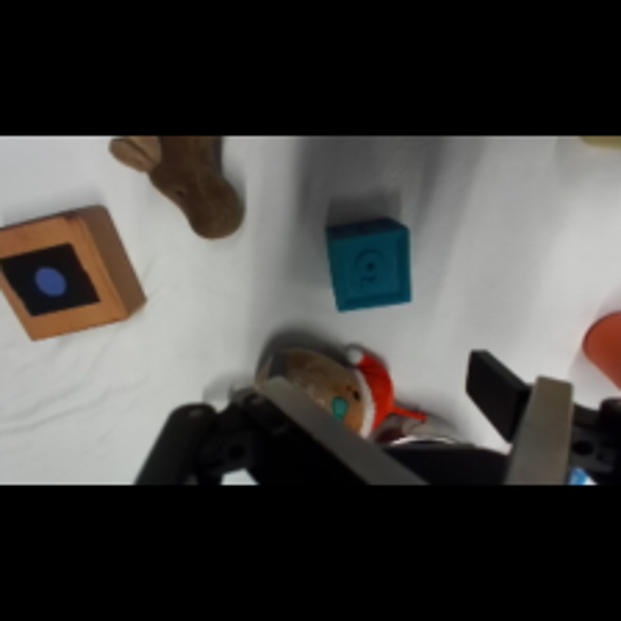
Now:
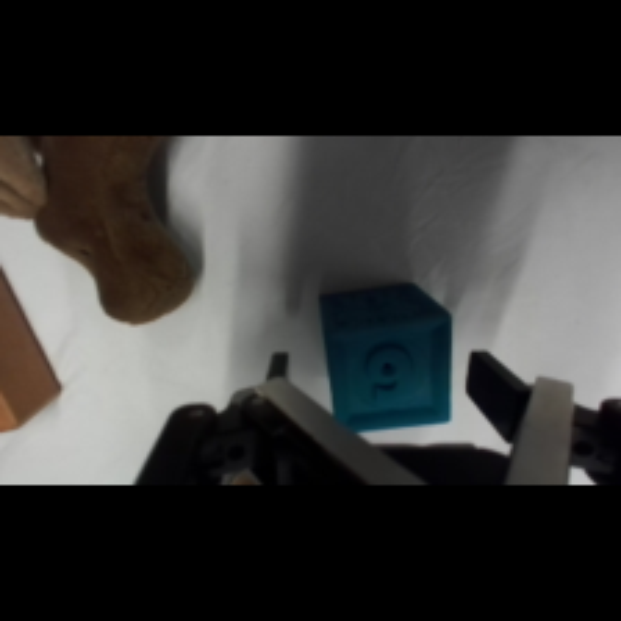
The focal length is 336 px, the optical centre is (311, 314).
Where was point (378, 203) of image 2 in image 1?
[364, 160]
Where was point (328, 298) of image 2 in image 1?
[332, 228]
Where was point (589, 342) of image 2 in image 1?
[514, 258]
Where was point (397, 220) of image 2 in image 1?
[377, 172]
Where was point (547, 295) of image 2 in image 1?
[483, 224]
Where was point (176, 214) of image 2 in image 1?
[227, 171]
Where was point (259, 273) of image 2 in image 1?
[283, 212]
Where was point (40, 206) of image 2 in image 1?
[157, 163]
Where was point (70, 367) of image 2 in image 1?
[153, 284]
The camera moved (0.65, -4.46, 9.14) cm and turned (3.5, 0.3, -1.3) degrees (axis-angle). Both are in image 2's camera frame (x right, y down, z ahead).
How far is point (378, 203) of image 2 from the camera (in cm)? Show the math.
Match in image 1: (364, 160)
Lens distortion: small
Without the rotation = (364, 160) rotated by (-3.5, -0.3, 1.3) degrees = (364, 185)
Disparity in y = 185 - 203 = -18 px
Pixels from centre = 185 - 314 = -129 px
Depth = (focal length · move down - pixels from centre · move ahead) / disparity = (336 · (-4.46) - (-129) · 9.14) / (-18) = (-1498.56 - (-1179.06)) / (-18) = -319.5 / (-18) = 17.8 cm
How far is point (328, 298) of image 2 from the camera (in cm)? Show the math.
Match in image 1: (332, 228)
Lens distortion: small
Without the rotation = (332, 228) rotated by (-3.5, -0.3, 1.3) degrees = (332, 250)
Disparity in y = 250 - 298 = -48 px
Pixels from centre = 250 - 314 = -64 px
Depth = (focal length · move down - pixels from centre · move ahead) / disparity = (336 · (-4.46) - (-64) · 9.14) / (-48) = (-1498.56 - (-584.96)) / (-48) = -913.6 / (-48) = 19.0 cm
